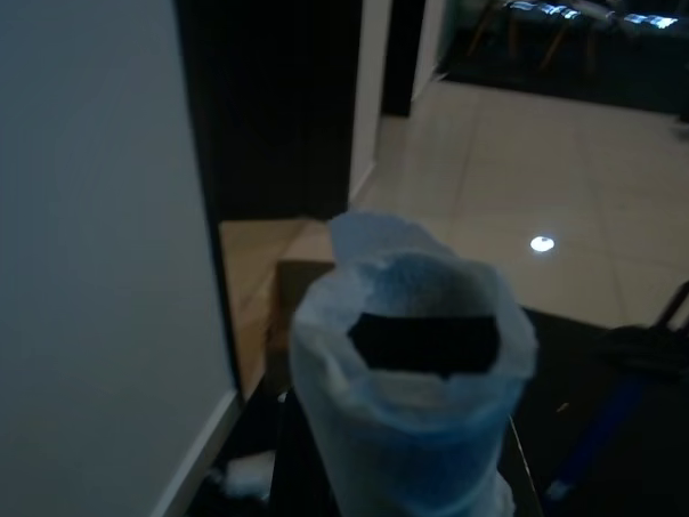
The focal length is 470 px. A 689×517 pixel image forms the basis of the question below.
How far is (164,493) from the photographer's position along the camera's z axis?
2.637 feet

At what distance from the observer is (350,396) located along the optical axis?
130 mm

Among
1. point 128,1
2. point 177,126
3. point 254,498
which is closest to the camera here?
point 128,1

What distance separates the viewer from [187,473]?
0.85 metres

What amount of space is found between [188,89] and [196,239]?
22.1 centimetres

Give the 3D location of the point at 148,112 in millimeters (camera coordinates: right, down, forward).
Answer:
(-211, -158, 500)

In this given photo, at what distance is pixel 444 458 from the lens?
115 mm

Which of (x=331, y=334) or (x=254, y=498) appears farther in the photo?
(x=254, y=498)

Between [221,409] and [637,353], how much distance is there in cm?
79.8

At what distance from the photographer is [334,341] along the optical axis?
0.11 meters

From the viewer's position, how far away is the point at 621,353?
1.143 ft

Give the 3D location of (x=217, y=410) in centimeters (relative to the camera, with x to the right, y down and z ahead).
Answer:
(-25.5, 30.4, 93.5)

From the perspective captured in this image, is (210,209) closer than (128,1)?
No

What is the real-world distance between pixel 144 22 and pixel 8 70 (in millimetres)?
154

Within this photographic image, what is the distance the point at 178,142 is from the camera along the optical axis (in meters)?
0.56

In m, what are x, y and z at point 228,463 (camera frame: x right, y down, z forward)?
(-0.234, 0.416, 0.941)

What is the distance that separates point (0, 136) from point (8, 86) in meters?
0.04

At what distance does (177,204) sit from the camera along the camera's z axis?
0.60 meters

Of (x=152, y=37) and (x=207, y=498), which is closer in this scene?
(x=152, y=37)

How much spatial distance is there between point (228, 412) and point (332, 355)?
935mm

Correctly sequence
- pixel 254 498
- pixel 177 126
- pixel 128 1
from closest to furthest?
pixel 128 1 → pixel 177 126 → pixel 254 498

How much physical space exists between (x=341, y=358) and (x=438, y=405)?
29 mm

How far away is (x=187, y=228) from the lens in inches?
25.39
